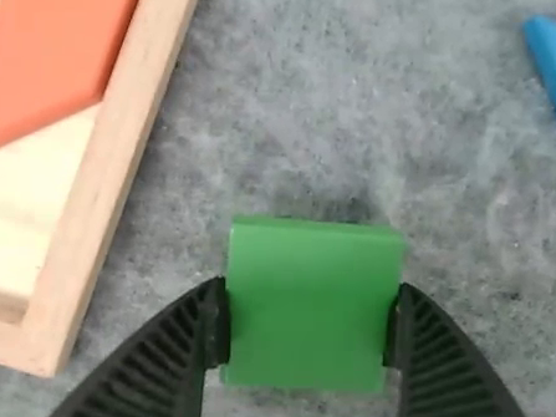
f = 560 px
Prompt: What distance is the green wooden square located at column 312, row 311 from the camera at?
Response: 122 millimetres.

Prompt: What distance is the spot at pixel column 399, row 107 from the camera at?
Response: 143 millimetres.

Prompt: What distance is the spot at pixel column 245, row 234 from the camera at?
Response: 120 millimetres.

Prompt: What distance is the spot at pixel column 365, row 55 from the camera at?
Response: 142 millimetres.

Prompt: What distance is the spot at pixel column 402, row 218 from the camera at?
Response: 143 millimetres.

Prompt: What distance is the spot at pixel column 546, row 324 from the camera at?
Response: 145 millimetres.

